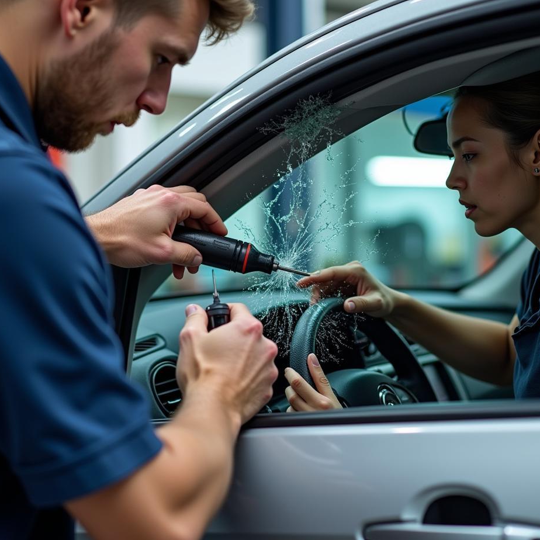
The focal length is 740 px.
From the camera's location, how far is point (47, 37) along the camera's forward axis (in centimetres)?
107

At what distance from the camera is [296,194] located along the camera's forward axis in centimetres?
146

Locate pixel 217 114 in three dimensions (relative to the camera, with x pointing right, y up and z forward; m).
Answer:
(-0.10, 0.29, 1.38)

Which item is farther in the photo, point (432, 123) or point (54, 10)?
point (432, 123)

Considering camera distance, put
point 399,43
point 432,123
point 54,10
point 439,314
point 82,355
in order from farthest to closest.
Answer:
1. point 439,314
2. point 432,123
3. point 399,43
4. point 54,10
5. point 82,355

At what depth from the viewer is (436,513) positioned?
105cm

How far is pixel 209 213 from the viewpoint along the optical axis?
1433mm

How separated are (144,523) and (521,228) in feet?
4.22

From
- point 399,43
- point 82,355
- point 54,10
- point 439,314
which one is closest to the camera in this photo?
point 82,355

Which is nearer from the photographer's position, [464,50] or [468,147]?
[464,50]

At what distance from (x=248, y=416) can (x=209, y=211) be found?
1.44 feet

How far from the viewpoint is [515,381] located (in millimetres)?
1814

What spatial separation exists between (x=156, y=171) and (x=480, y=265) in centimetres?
637

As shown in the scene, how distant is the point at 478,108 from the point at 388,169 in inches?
15.8

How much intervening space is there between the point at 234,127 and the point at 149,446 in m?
0.67

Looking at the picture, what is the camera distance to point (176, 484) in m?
0.91

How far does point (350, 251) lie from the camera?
150 centimetres

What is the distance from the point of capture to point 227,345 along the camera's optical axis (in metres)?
1.17

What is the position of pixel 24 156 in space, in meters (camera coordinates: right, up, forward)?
(-0.30, 0.14, 0.91)

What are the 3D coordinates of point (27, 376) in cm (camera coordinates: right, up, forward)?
(-28, -12, 84)

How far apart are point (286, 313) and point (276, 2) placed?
527cm

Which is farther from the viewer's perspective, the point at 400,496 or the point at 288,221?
the point at 288,221

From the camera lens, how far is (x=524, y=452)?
1.02 metres
